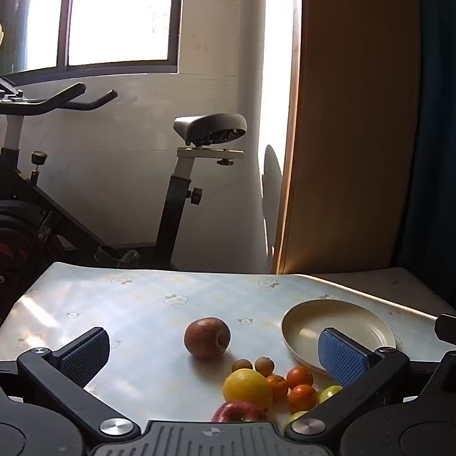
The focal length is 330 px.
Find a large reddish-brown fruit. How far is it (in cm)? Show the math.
Pixel: (207, 337)
Endpoints: (207, 317), (207, 360)
Apparent size = 360 − 317 = 43 px
Physical size ≈ 5.8 cm
Distance = focal length × physical size ÷ apparent size = 330 × 5.8 ÷ 43 = 44.5 cm
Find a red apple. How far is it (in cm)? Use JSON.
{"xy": [234, 412], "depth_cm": 29.4}
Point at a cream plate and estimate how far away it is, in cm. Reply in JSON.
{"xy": [304, 321], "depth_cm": 51.7}
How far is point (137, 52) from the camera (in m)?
1.120
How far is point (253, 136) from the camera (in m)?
1.005
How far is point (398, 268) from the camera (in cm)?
72.5
